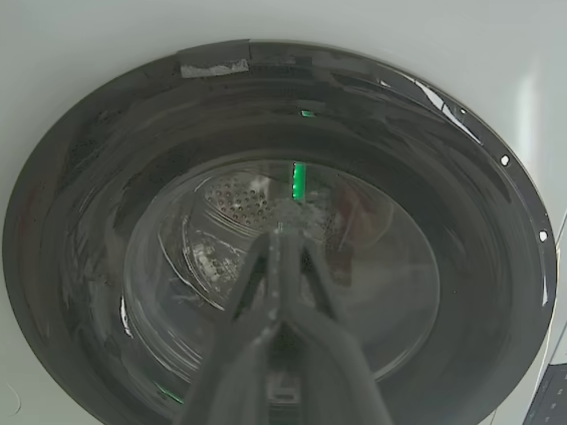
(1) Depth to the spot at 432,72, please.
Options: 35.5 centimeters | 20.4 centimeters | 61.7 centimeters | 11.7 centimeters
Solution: 35.5 centimeters
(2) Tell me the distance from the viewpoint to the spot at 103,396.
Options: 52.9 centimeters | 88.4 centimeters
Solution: 52.9 centimeters
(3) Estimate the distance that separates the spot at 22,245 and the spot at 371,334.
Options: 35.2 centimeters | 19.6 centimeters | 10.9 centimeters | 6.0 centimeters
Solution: 35.2 centimeters
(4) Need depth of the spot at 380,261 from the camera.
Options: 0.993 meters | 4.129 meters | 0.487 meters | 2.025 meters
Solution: 0.487 meters
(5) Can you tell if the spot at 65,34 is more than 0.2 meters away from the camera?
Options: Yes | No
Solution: Yes
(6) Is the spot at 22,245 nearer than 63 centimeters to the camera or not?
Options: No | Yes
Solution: Yes
